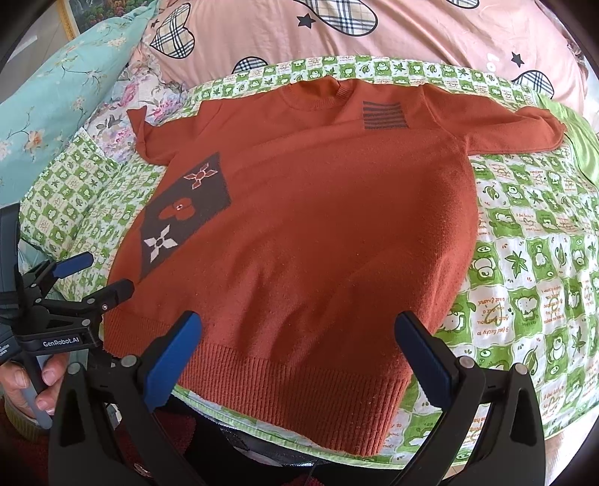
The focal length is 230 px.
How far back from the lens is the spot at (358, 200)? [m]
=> 0.235 m.
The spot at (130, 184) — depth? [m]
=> 0.420 m.
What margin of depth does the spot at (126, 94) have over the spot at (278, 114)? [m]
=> 0.081 m.
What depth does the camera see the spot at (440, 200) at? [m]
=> 0.181 m.
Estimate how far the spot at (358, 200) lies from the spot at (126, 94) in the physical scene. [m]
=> 0.801 m.
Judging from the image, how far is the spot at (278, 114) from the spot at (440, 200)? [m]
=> 0.338 m.
